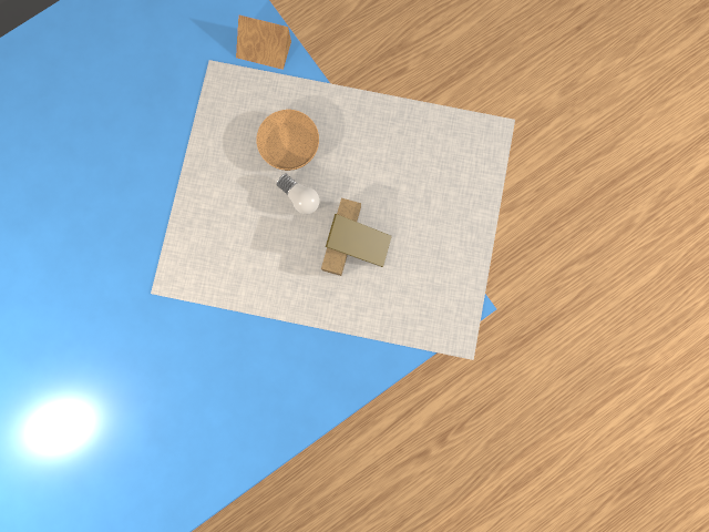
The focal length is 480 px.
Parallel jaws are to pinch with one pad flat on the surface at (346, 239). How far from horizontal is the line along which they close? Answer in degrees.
60

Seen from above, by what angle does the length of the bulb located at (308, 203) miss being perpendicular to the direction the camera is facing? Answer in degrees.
41

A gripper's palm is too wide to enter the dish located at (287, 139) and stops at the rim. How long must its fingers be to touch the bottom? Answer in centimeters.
2.3

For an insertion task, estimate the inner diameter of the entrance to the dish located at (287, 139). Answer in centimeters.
9.9

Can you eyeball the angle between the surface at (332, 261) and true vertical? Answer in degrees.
90

